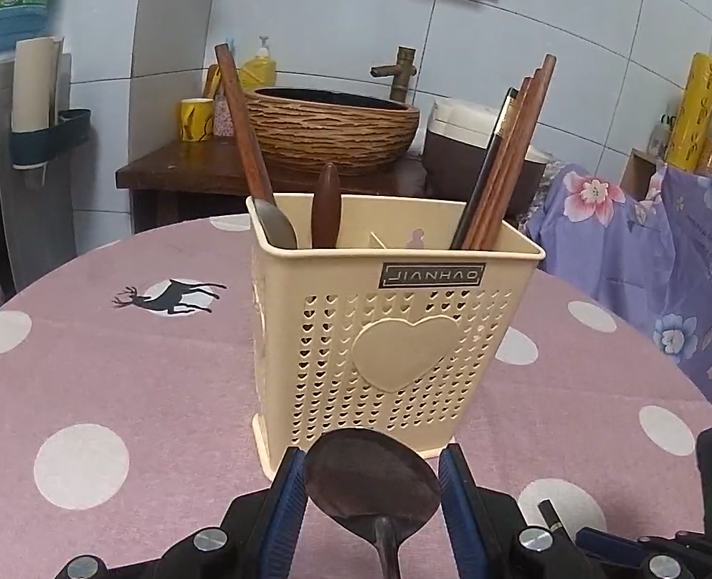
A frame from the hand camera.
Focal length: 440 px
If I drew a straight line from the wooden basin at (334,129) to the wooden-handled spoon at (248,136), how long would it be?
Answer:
approximately 60.3 cm
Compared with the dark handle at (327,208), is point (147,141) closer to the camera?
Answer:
no
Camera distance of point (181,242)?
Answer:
approximately 50.5 cm
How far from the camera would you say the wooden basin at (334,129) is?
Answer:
approximately 76.1 cm
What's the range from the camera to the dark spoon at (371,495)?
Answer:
approximately 10.4 cm
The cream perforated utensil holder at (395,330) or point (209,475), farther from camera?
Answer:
point (209,475)
